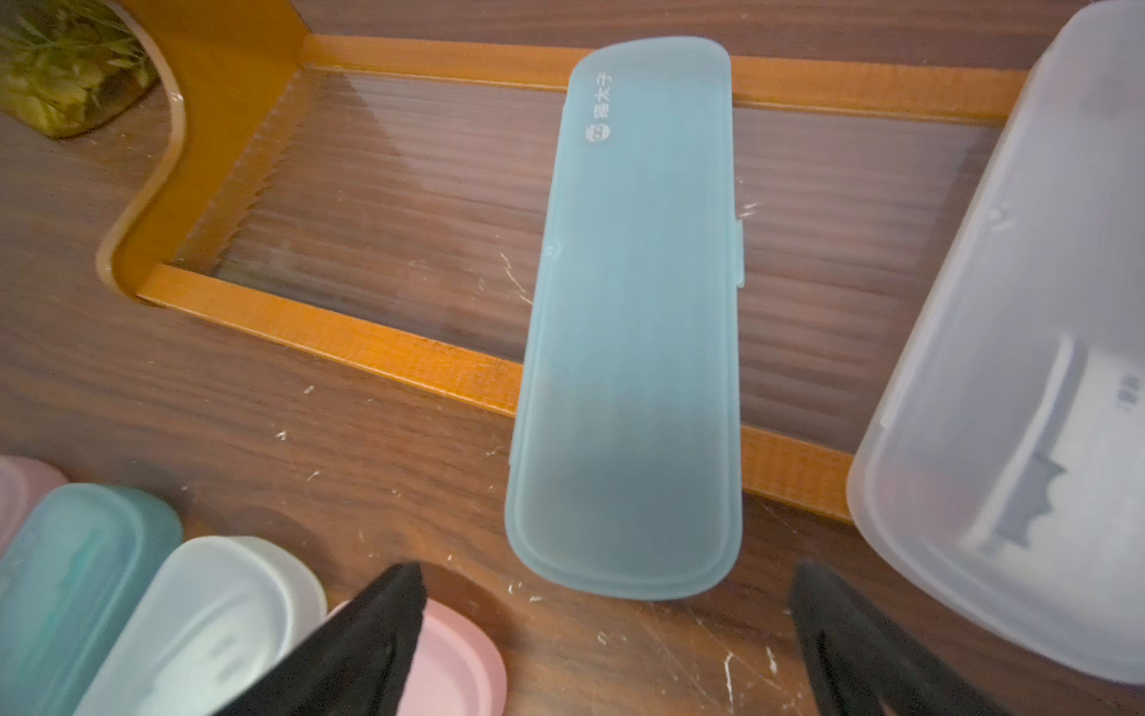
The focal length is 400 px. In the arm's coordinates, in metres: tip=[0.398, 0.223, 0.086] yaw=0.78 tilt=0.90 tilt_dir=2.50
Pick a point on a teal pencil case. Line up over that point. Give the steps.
Teal pencil case: pixel (626, 503)
Going straight down, the gripper lands at: (604, 580)
Gap right in the picture ≈ 0.007 m
Gap up in the picture ≈ 0.021 m
Picture right, in the arm's axes = (cos(yaw), sin(yaw)) = (cos(0.78), sin(0.78)) = (0.711, 0.703)
Picture up, in the arm's axes = (-sin(yaw), cos(yaw)) = (-0.703, 0.711)
Move = gap right * picture right + gap up * picture up = 0.007 * (0.711, 0.703) + 0.021 * (-0.703, 0.711) = (-0.010, 0.020) m
Goal = tip + move = (0.398, 0.223) + (-0.010, 0.020) = (0.388, 0.243) m
Length of the move = sqrt((-0.010)^2 + 0.020^2) = 0.022 m
Lined up before moving (within 0.02 m)? 0.022 >= 0.02, so no
